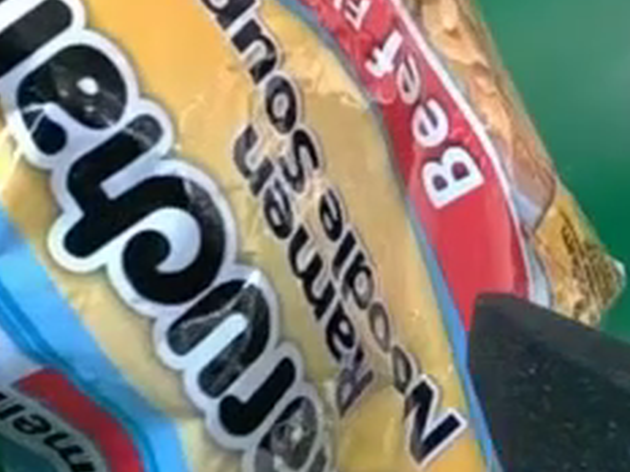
1. Which is further off, point [294, 302] or point [620, 139]?
point [620, 139]
2. Relative to point [186, 212], how far back does point [501, 324] sit? [centimeters] Leave out the unit.
2.1
3. Where along the depth axis is point [109, 77], counting from the camera? [centimeters] Leave out the unit.
8.0
4. Let me check the distance from the yellow beef noodle packet at [150, 196] to point [501, 324]. [centimeters] Leave out the unit.
4.5
5. Estimate how far point [294, 302] lies from point [109, 77] in the physical scene. [centimeters] Leave out the unit.
3.2
6. What is the true 3D distance from point [69, 39] to point [620, 139]? [centimeters] Leave out the unit.
15.4
7. How far apart are point [186, 212] and point [101, 305] in real space, point to point? [centimeters] Leave out the unit.
1.2
8. Give me the range from the camera to the yellow beef noodle packet at [150, 196]. [centimeters] Leave out the unit.
8.3
